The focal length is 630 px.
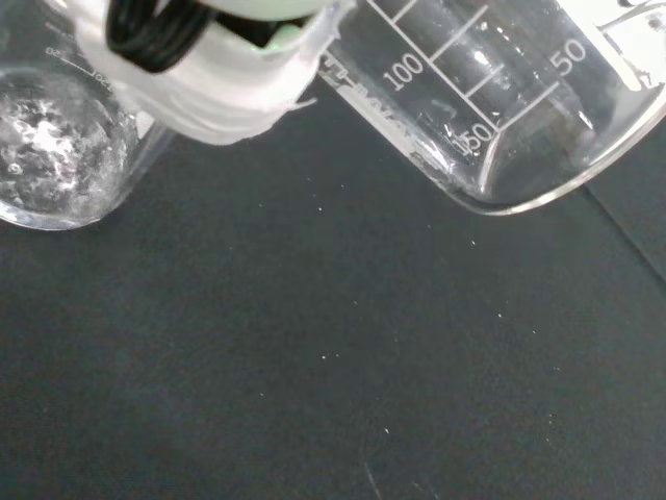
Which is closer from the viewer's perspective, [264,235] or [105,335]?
[105,335]

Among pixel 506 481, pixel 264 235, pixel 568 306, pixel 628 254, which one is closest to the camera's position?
pixel 264 235

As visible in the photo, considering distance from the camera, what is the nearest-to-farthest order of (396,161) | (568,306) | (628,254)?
(396,161) < (568,306) < (628,254)

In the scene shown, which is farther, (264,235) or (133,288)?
(264,235)

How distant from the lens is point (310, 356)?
26.0 centimetres

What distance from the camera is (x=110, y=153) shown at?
0.234 metres

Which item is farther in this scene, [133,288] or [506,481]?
[506,481]

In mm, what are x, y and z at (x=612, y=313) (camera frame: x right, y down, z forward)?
(190, 43, 441)

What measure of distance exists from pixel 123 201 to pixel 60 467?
0.314 feet

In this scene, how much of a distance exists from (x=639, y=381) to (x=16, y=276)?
382 mm

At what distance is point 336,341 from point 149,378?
0.282 feet

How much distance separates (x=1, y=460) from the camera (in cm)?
17.8

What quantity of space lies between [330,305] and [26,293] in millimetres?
123

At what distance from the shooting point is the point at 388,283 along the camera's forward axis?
309 millimetres

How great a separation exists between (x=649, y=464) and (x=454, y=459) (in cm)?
17.5

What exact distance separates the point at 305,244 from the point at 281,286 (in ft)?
0.092

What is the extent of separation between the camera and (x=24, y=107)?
219 mm

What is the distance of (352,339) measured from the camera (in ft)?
0.915

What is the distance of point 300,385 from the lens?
0.251 m

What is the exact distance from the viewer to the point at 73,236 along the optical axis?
0.718 feet

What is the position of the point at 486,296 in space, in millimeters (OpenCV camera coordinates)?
(84, 26, 356)

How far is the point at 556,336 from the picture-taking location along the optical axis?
1.256ft

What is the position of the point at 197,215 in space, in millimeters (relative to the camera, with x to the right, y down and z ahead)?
(-56, -14, 256)
